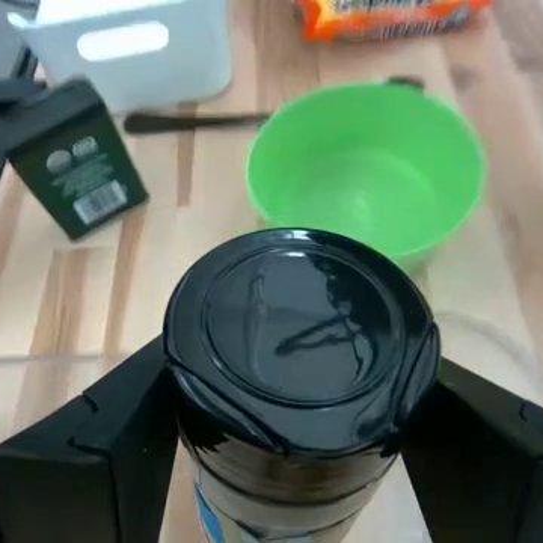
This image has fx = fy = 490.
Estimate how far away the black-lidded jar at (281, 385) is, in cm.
7.8
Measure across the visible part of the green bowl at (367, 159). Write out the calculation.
Real size ~ 12.0 cm
Edge pixels: (259, 129), (479, 200)
Size in the image = sqrt((479 - 259)**2 + (200 - 129)**2) = 231 px
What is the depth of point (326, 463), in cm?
7.2
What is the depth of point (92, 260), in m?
0.305
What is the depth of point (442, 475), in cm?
7.9
